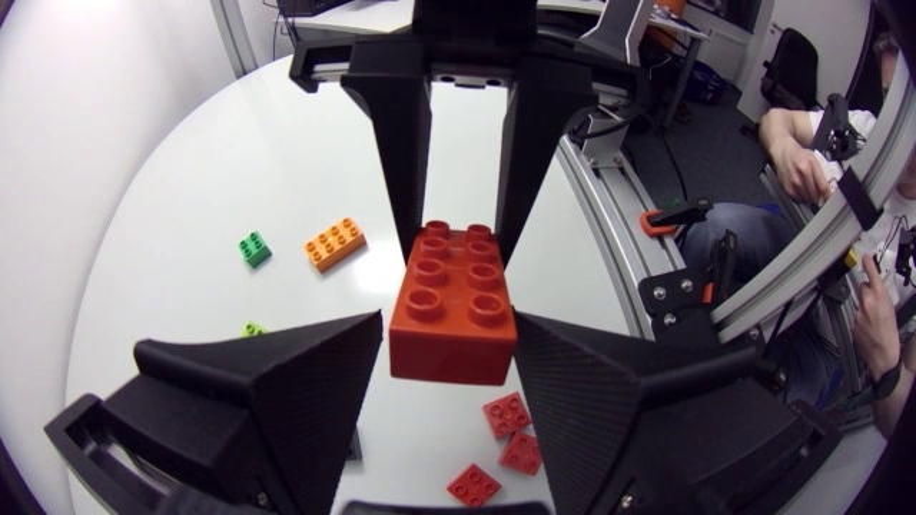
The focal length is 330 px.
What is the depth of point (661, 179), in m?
1.337
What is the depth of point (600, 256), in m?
0.333
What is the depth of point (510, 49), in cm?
10.9
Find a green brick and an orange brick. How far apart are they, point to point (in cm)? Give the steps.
Green brick: at (255, 252), depth ≈ 33.2 cm
Orange brick: at (335, 243), depth ≈ 33.4 cm
Offset across the image ≈ 10.3 cm
Depth offset = 33.4 - 33.2 = 0.2 cm
Distance = √(offset across the image² + depth offset²) = √(10.3² + 0.2²) = 10.3 cm
